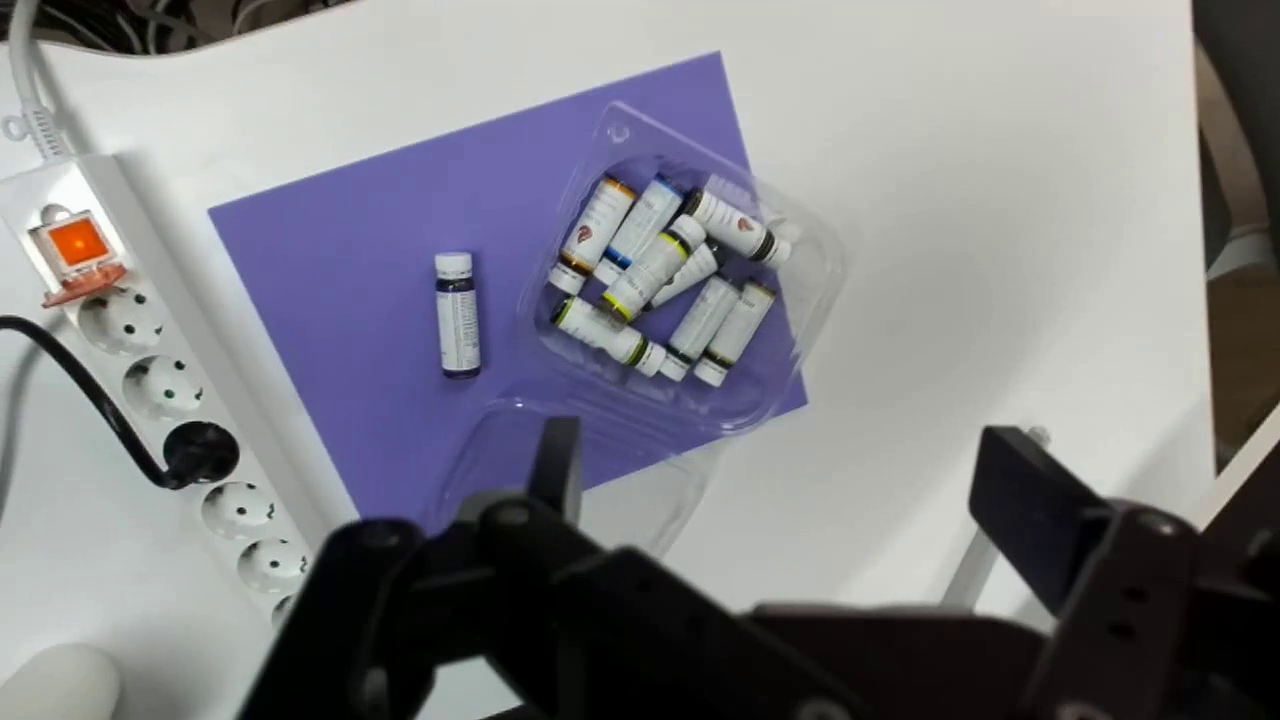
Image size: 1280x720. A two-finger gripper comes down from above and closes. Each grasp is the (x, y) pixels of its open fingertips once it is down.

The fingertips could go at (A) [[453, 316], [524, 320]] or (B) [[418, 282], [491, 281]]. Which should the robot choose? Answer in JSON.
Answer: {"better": "B", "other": "finger_hits_object"}

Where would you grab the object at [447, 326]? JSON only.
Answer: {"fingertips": [[421, 316], [492, 312]]}

